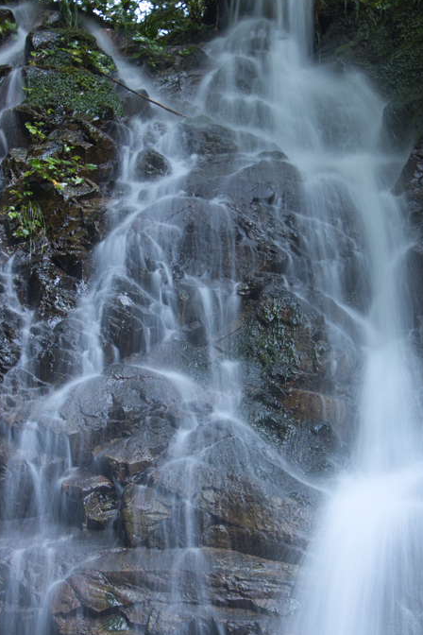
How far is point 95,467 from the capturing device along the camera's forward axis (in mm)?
5330

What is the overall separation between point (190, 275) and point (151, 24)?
24.3ft

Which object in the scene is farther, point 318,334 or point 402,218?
point 402,218

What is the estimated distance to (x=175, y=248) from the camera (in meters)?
7.54

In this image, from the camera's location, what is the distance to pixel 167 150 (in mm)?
9425

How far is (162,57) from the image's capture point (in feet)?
38.2

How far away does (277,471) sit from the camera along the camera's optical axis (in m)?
5.14

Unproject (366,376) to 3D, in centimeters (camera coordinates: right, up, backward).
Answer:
(160, -61, -640)

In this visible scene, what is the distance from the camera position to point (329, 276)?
7.39m

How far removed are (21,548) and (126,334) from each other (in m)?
2.53

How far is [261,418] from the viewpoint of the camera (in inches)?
229

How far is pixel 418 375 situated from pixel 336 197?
9.58 ft

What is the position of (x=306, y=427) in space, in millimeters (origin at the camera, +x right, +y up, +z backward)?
(884, -1026, -5795)

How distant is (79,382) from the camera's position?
615cm

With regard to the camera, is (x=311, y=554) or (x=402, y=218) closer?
(x=311, y=554)

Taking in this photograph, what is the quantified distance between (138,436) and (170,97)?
7078mm

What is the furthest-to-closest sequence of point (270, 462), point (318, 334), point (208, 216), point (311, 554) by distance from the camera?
point (208, 216), point (318, 334), point (270, 462), point (311, 554)

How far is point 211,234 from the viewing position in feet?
24.8

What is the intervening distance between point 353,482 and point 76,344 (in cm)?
312

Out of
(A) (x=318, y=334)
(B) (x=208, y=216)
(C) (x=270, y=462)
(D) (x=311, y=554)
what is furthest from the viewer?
(B) (x=208, y=216)

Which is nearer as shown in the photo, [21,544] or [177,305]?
[21,544]

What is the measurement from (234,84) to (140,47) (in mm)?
2105

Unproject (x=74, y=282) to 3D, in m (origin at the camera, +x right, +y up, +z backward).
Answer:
(-1.59, 0.40, -7.37)
